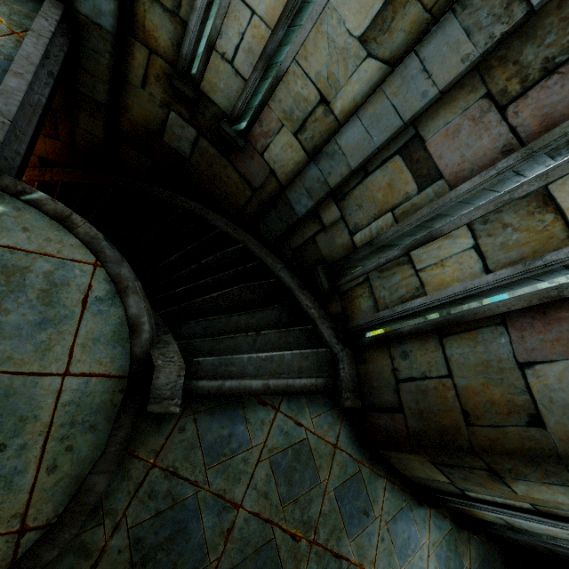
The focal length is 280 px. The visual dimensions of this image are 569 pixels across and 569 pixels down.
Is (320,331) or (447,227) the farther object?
(320,331)

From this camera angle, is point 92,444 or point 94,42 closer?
point 92,444

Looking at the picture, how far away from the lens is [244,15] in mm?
3299

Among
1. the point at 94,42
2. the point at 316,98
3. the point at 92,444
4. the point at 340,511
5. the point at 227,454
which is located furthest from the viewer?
the point at 94,42

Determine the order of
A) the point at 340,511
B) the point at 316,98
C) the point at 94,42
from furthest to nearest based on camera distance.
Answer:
1. the point at 94,42
2. the point at 316,98
3. the point at 340,511

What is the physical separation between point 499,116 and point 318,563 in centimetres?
460

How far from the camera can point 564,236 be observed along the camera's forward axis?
88.2 inches

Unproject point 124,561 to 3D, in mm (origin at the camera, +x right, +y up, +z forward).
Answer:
(-1207, -2084, 2141)

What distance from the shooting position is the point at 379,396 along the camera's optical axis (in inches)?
137

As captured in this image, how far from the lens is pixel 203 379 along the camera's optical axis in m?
2.87

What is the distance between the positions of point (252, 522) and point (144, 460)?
3.96 feet

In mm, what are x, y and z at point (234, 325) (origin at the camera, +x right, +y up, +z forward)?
(-663, -546, 3758)

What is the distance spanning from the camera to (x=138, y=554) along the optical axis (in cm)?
220

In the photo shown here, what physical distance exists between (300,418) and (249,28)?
15.3 ft

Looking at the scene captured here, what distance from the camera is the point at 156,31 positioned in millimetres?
3668

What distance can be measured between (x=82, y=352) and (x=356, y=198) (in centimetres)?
340

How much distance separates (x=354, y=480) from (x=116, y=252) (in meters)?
3.83

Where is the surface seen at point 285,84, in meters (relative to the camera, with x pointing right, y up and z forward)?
(0.02, 2.54, 3.60)

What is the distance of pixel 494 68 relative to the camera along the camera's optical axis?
7.93 feet

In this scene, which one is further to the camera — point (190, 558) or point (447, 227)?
point (447, 227)

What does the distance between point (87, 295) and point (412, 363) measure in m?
3.39

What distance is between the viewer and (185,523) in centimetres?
242

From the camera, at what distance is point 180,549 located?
2.35 metres
